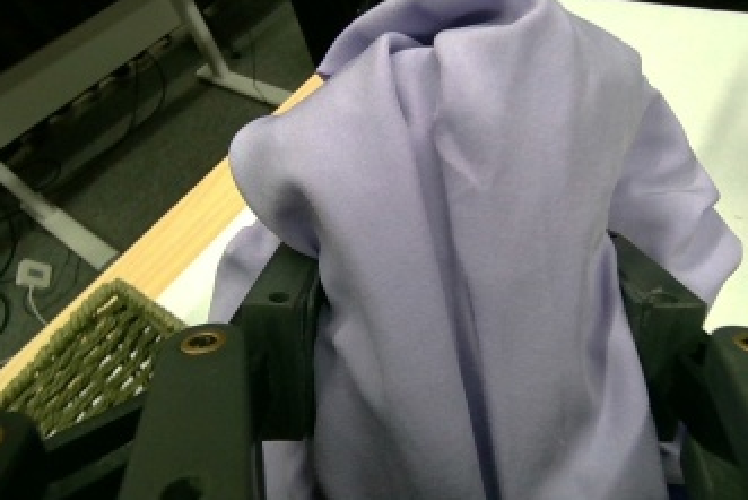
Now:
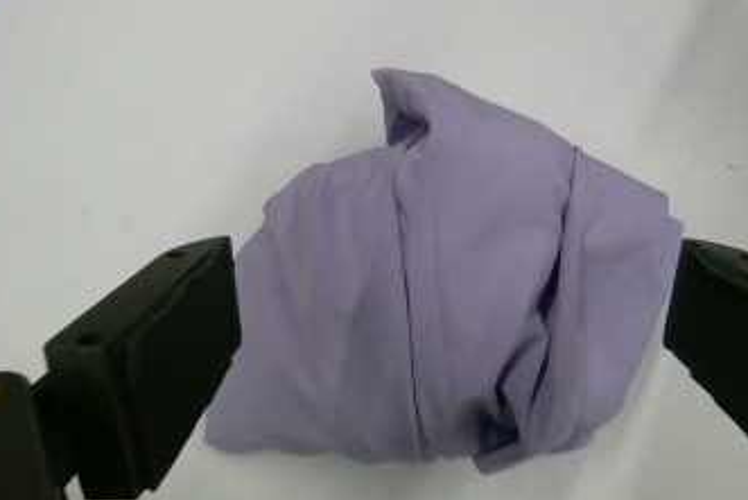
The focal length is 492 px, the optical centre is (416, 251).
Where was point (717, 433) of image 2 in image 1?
hidden
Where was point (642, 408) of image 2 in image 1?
hidden
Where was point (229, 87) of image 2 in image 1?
hidden
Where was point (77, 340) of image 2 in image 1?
on the gripper
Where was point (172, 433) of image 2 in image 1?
on the gripper
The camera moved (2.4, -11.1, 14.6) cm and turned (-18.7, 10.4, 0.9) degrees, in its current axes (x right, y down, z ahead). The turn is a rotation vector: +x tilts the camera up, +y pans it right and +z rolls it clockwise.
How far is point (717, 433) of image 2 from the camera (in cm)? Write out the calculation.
Match in image 1: hidden, so can't triangulate
Depth ≈ 18.9 cm
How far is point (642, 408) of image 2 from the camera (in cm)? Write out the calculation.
Match in image 1: hidden, so can't triangulate
Depth ≈ 19.2 cm
